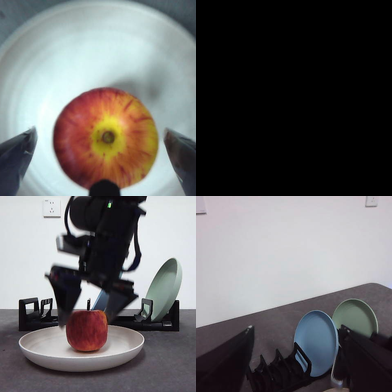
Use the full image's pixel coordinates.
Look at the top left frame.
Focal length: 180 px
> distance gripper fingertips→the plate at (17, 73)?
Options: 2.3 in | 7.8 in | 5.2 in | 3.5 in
3.5 in
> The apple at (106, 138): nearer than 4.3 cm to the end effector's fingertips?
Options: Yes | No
Yes
